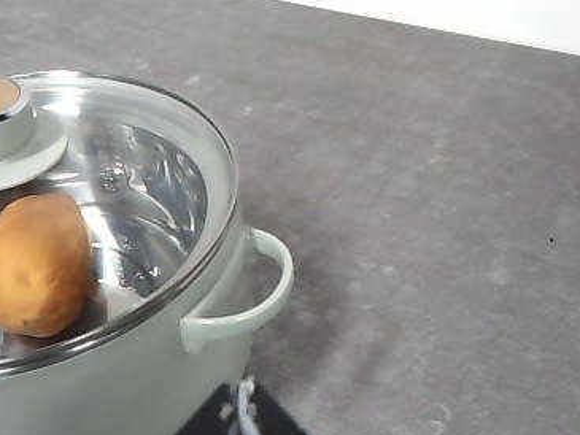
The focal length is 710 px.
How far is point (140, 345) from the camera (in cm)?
31.5
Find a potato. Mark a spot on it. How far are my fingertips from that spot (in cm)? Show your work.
Where the fingertips would meet: pixel (239, 401), depth ≈ 13.4 cm
Potato: pixel (30, 272), depth ≈ 38.4 cm
Ahead = object depth − fingertip depth = 38.4 − 13.4 = 25.0 cm
Right of the fingertips ≈ -11.2 cm
Down from the fingertips ≈ -2.1 cm
Total distance = √(ahead² + right² + down²) = √(25.0² + (-11.2)² + (-2.1)²) = 27.5 cm
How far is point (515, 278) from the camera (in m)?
0.50
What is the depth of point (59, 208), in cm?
41.5
